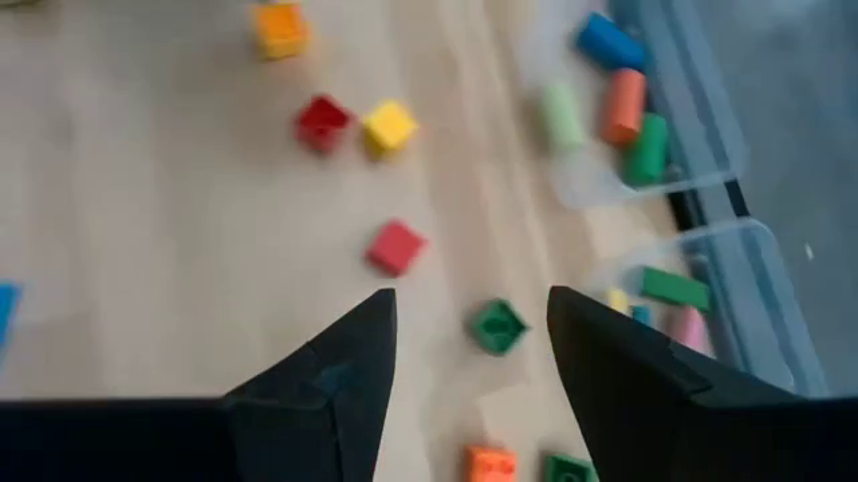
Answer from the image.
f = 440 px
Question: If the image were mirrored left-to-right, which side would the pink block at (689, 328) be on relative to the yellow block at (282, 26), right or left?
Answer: Left

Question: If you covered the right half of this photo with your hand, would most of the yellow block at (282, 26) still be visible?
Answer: Yes

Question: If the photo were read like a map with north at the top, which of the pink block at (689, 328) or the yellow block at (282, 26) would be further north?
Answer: The yellow block

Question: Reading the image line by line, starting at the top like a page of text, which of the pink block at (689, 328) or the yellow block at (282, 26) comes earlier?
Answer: The yellow block

